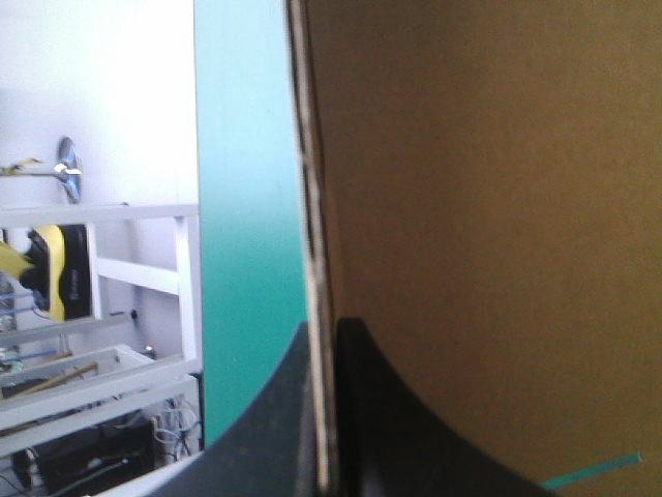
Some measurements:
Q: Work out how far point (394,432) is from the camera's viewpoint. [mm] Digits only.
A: 72
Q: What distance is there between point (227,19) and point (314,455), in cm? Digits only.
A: 44.1
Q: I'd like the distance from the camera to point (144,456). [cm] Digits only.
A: 190.1
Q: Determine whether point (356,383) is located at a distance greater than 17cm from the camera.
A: No
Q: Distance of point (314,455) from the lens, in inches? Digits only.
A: 2.7
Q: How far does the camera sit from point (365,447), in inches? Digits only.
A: 2.7
